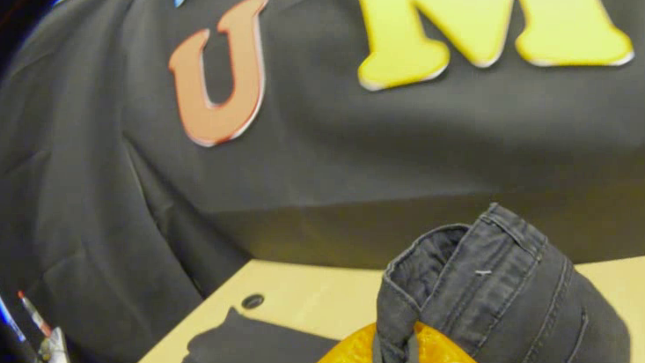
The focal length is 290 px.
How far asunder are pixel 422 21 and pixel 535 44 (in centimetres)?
15.2

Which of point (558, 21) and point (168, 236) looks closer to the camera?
point (558, 21)

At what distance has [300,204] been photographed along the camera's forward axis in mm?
519

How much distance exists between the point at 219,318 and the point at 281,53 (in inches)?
23.14

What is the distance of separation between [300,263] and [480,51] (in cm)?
59.1

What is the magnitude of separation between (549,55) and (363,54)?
10.01 inches

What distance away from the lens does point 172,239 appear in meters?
0.816

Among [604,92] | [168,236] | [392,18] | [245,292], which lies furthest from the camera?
[168,236]

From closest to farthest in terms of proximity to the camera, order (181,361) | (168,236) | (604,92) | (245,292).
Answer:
(604,92) < (181,361) < (245,292) < (168,236)

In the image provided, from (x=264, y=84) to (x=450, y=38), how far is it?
1.052 ft

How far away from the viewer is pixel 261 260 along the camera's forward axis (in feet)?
2.365

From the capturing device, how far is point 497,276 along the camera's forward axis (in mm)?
128

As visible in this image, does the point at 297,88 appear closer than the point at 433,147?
No

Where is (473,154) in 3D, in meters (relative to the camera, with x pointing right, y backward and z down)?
(0.194, -0.330, -0.044)

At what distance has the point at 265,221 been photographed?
23.50 inches

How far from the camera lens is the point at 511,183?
31.4 centimetres

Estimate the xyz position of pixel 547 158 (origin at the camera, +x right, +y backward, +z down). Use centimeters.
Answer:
(27.6, -27.3, -4.2)

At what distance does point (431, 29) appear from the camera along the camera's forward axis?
1.018 feet

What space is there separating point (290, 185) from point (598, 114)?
500 millimetres

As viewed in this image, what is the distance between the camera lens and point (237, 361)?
1.147 ft

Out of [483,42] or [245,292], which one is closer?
[483,42]

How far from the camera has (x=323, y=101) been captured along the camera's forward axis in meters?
0.435

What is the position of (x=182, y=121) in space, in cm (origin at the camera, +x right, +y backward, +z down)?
(-36.2, -64.5, -17.5)
